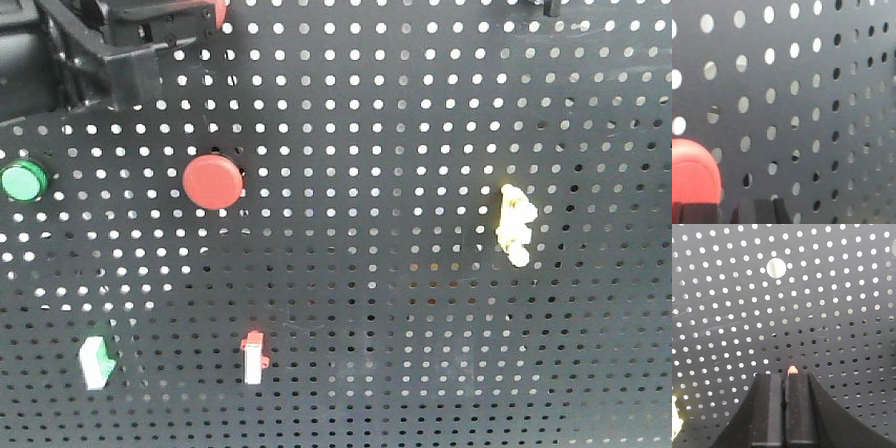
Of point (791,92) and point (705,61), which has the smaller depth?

Point (705,61)

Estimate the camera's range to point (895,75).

Approx. 26.9 cm

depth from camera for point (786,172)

Approx. 19.2 cm

